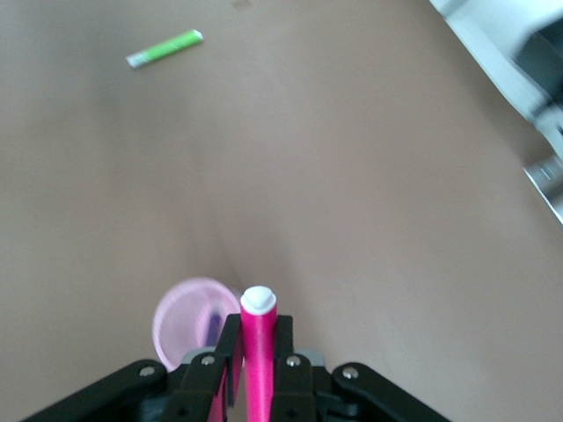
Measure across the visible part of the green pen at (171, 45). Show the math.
Physical size: about 14.0 cm
Endpoints: (128, 64), (202, 33)
Size in pixels = sqrt((202 - 128)^2 + (64 - 33)^2) = 80 px
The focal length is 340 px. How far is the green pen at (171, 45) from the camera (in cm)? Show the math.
Depth = focal length * physical size / size in pixels = 340 * 14.0 / 80 = 59.5 cm
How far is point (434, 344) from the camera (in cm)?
37.4
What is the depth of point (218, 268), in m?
0.439
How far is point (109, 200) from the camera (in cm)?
49.8
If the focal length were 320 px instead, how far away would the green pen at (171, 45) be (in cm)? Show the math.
Depth = focal length * physical size / size in pixels = 320 * 14.0 / 80 = 56.0 cm
